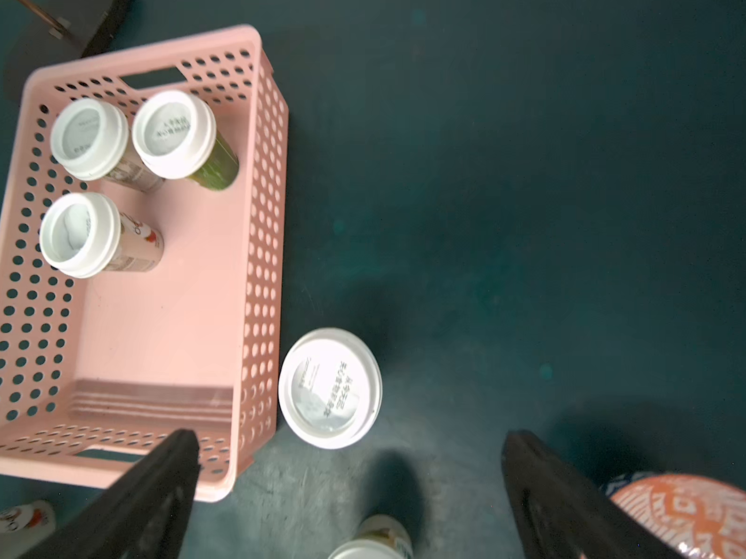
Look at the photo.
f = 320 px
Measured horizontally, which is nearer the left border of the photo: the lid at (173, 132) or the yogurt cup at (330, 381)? the lid
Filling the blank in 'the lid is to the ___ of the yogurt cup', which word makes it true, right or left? left
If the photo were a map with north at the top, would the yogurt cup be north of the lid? no
